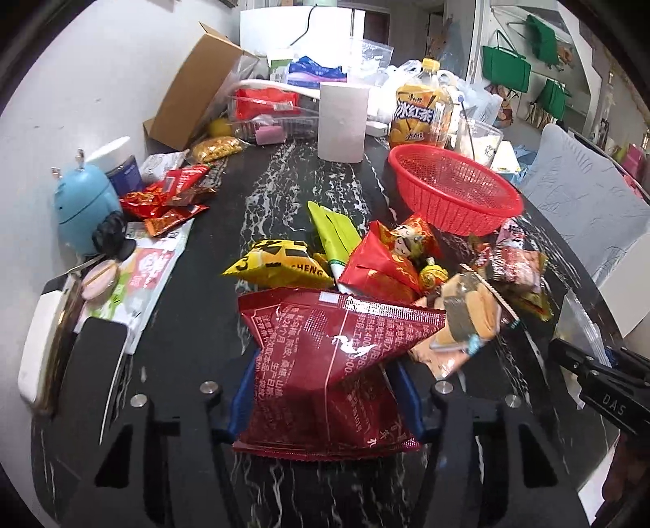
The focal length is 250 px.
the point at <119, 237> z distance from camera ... 19.5 centimetres
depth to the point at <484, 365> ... 15.4 centimetres
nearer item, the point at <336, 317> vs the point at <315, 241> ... the point at <336, 317>
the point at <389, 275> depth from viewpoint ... 16.9 centimetres
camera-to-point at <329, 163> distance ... 36.5 centimetres
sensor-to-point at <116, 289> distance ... 17.8 centimetres
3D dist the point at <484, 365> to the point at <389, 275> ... 10.6 centimetres
